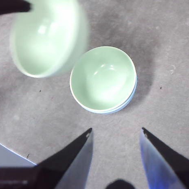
How far do the arm's fingertips sit from the carried bowl @ (46, 38)? Use centimetres. Round it.
30
